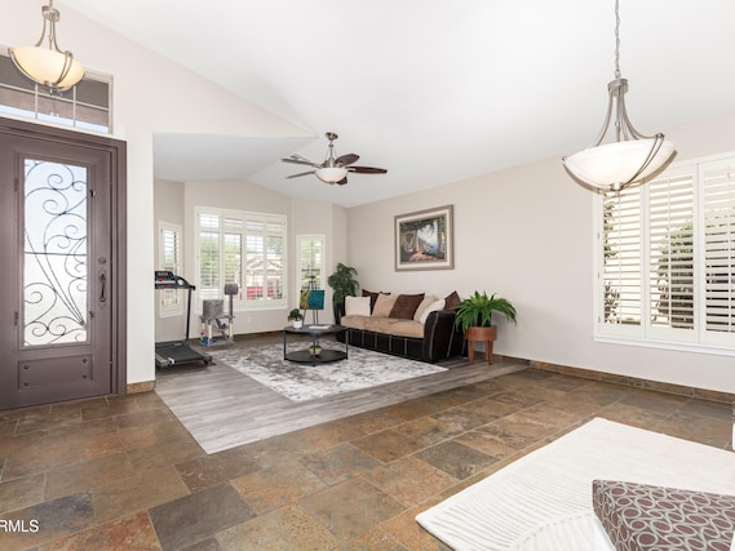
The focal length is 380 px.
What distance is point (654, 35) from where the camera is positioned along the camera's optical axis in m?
3.05

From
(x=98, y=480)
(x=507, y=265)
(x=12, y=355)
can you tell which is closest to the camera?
(x=98, y=480)

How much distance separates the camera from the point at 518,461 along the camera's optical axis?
2598 millimetres

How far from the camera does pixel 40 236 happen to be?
12.1 feet

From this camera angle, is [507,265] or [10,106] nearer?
[10,106]

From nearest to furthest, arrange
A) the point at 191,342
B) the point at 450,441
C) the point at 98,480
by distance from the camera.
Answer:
the point at 98,480 → the point at 450,441 → the point at 191,342

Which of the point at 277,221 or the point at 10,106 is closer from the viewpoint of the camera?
the point at 10,106

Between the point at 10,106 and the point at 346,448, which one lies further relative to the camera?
the point at 10,106

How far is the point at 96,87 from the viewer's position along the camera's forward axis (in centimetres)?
402

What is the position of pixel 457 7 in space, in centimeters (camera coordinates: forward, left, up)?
(307, -72, 215)

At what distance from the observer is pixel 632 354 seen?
14.9ft

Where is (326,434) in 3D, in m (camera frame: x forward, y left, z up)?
(3.04, 0.33, -1.27)

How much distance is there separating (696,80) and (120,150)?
567 centimetres

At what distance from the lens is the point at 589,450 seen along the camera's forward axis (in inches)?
110

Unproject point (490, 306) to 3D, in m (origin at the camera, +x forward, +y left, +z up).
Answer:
(5.51, -1.75, -0.45)

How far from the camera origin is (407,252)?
7.54m

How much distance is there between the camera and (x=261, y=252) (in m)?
8.42

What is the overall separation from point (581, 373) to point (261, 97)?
5497mm

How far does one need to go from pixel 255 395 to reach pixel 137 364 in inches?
54.5

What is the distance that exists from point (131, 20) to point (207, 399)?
13.1 ft

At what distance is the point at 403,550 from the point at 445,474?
0.76 m

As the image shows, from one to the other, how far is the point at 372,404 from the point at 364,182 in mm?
4667

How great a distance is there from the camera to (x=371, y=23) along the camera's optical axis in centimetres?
340
